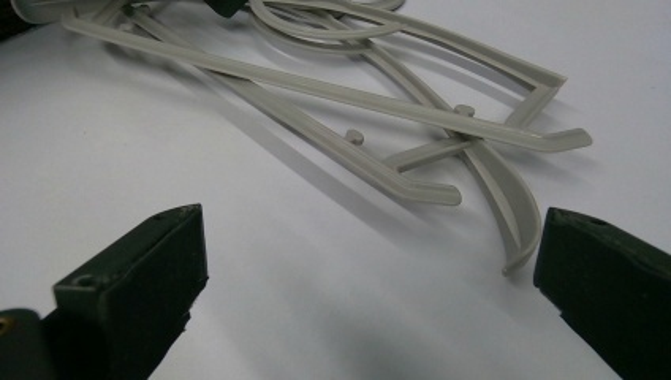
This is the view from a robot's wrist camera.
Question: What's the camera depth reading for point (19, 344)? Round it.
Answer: 5 cm

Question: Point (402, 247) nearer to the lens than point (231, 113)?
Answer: yes

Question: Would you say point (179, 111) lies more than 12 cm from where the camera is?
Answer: yes

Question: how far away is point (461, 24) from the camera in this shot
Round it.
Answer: 26 cm

